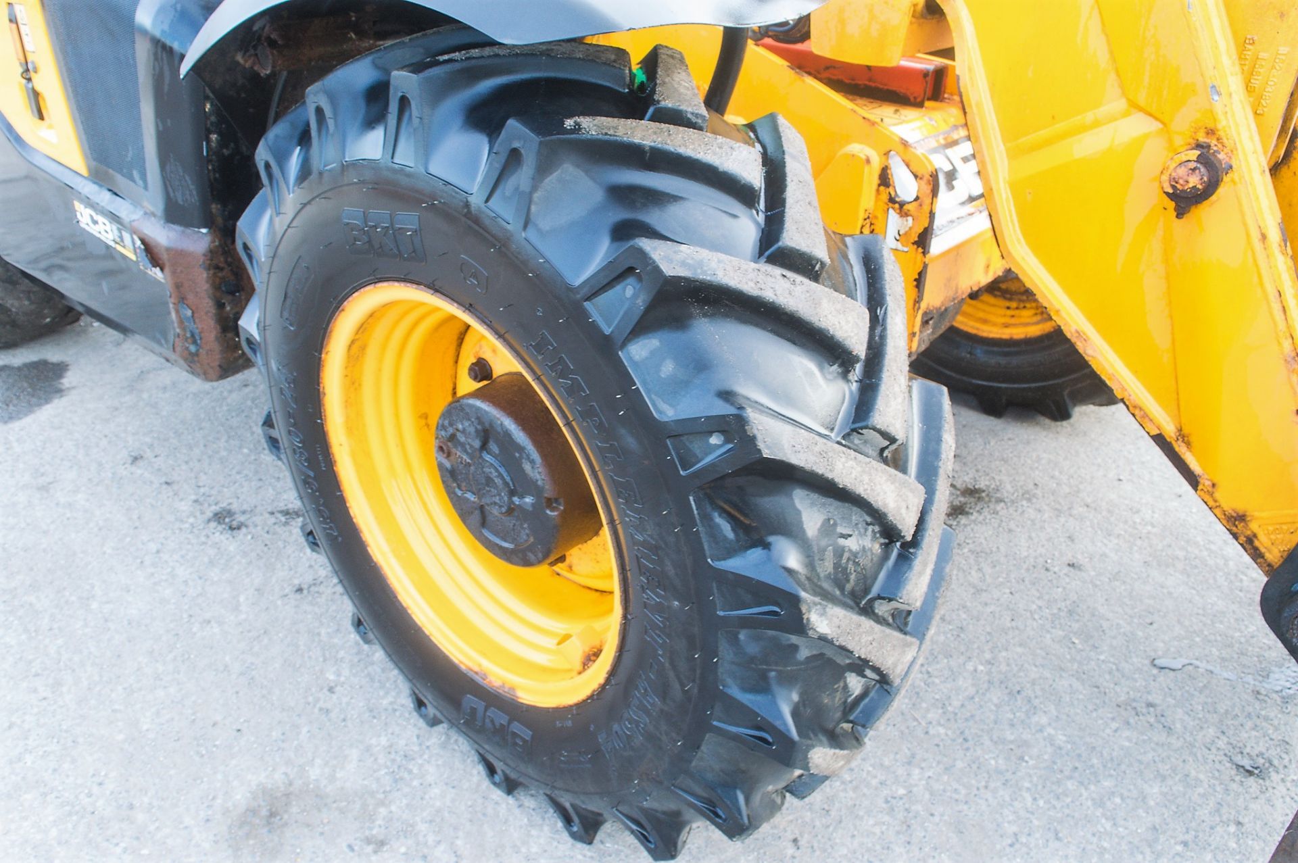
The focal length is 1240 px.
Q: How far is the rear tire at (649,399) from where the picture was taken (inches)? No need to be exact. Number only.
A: 46
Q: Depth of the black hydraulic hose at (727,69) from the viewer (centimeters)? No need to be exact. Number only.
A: 170
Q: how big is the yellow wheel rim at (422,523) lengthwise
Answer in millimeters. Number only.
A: 592
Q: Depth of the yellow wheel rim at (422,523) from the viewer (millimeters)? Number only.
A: 1687
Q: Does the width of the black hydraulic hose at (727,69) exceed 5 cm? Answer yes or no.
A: no
